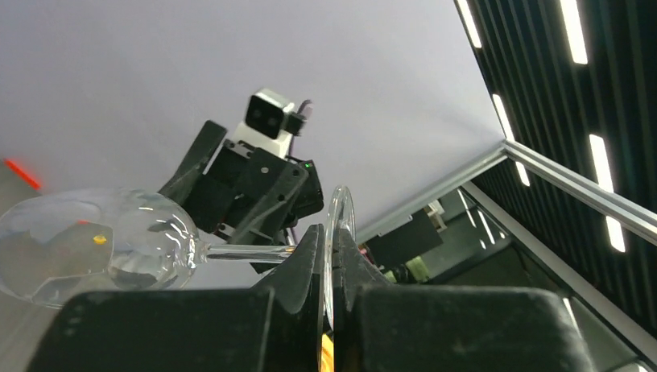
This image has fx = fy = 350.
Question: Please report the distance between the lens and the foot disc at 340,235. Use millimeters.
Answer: Looks like 125 millimeters.

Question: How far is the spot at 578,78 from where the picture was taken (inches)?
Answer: Roughly 84.7 inches from the viewpoint.

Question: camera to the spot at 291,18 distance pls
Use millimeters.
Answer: About 685 millimeters from the camera.

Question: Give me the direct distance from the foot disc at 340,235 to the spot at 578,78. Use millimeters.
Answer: My estimate is 2658 millimeters.

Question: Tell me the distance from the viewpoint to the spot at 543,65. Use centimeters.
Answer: About 241.8 centimeters from the camera.

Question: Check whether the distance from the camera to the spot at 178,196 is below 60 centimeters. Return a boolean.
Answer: True

